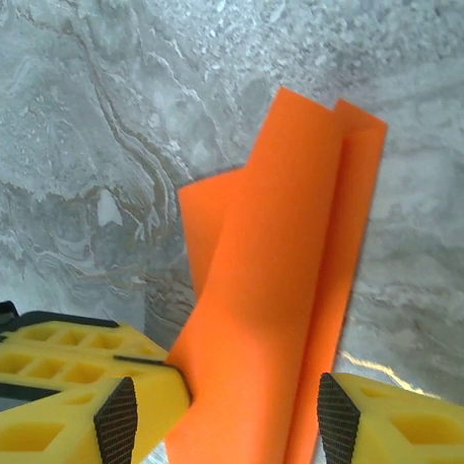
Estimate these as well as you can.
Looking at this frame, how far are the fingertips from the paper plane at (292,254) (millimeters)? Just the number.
37

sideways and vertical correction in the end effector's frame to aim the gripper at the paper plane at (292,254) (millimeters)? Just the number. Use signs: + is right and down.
(17, -27)

